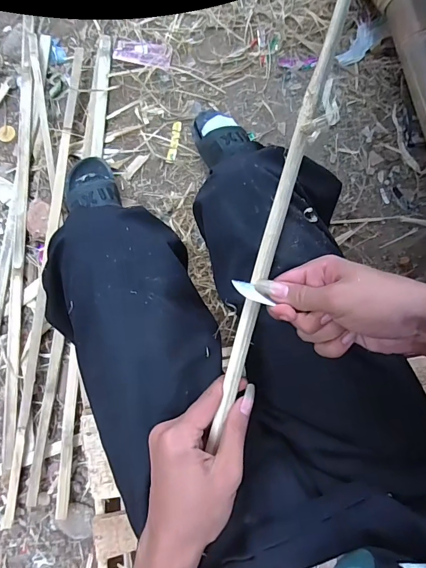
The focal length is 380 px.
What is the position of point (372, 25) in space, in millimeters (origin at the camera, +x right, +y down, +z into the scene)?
(337, -546, 812)

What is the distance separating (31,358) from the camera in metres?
0.767

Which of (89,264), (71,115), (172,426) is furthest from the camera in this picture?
(71,115)

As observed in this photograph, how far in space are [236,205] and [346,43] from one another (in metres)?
0.697

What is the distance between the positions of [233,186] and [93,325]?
0.177 metres

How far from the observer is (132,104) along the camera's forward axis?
832 millimetres

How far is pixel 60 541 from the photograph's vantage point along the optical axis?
2.602 feet

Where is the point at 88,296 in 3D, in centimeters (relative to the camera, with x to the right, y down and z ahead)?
(-10.9, 1.1, 33.6)

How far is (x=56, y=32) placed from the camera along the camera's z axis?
32.68 inches

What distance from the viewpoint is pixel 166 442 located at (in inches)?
11.35

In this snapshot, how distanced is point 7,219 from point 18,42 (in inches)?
15.11

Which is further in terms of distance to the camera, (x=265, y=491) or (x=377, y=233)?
(x=377, y=233)

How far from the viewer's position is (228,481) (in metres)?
0.288

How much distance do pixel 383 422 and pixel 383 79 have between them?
0.768 metres

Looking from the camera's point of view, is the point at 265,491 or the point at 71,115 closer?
the point at 265,491

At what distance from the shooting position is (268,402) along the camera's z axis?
388mm

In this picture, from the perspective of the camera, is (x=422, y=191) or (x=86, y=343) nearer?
(x=86, y=343)

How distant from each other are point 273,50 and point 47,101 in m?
0.495

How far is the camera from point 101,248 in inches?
13.07

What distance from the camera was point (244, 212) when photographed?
0.350 meters

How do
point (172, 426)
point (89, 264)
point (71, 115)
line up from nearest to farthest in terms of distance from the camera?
point (172, 426) < point (89, 264) < point (71, 115)

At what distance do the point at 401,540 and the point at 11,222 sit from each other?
0.821m

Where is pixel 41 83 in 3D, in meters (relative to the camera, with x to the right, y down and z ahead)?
(-0.354, -0.413, 0.795)
